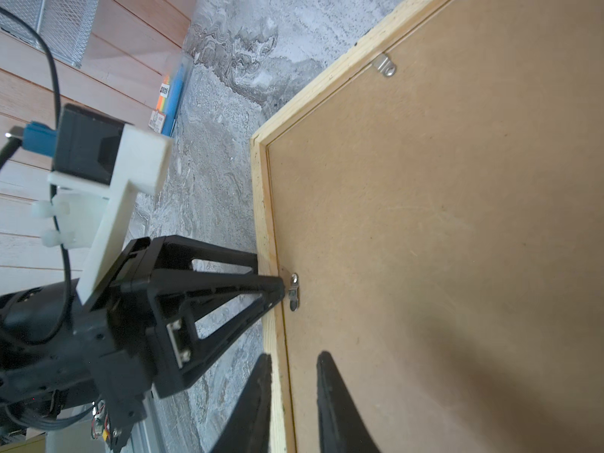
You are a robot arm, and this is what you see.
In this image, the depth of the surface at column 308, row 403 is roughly 0.16 metres.
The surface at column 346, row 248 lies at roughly 0.16 metres from the camera.
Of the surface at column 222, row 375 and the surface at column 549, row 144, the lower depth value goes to the surface at column 549, row 144.
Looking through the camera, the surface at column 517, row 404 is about 0.10 metres away.
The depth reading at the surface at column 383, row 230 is 0.14 metres.
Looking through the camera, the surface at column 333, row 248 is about 0.16 metres away.
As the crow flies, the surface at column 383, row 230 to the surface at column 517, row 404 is 0.08 metres.
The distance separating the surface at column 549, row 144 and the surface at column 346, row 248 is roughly 0.10 metres.
